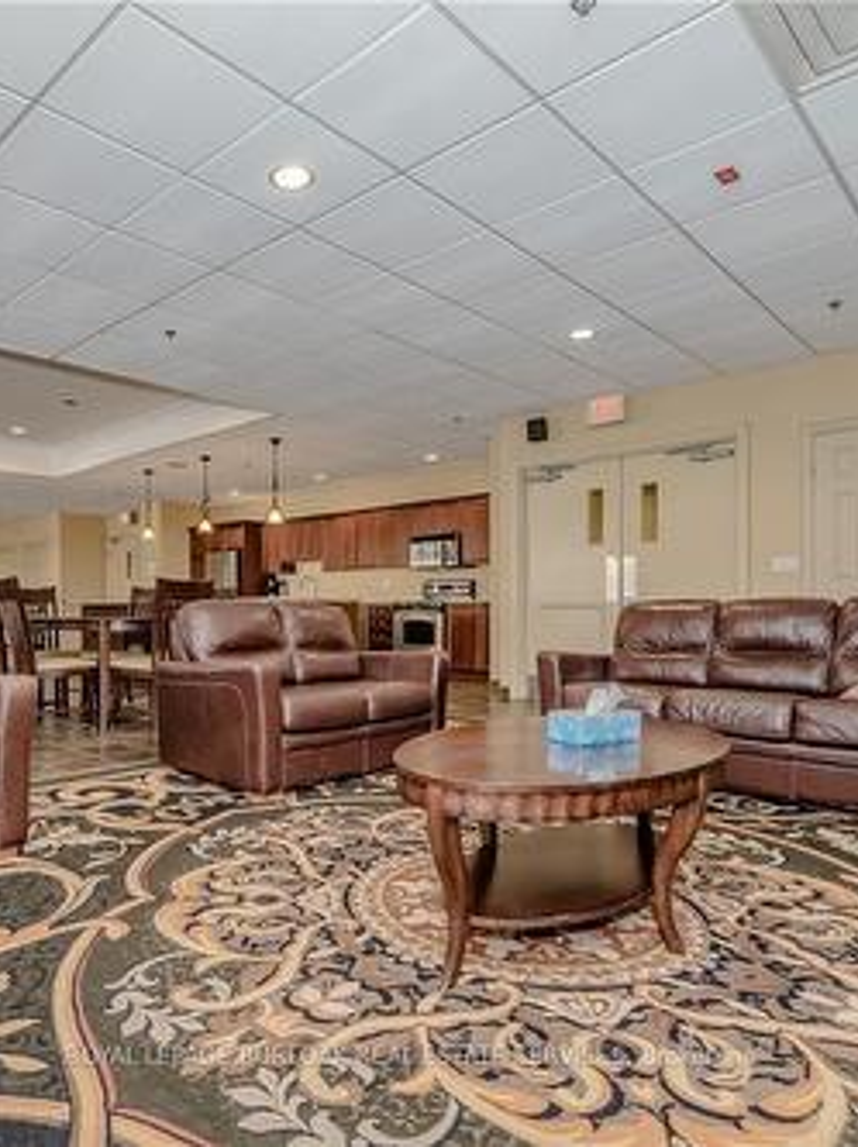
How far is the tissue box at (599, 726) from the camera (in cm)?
245.1
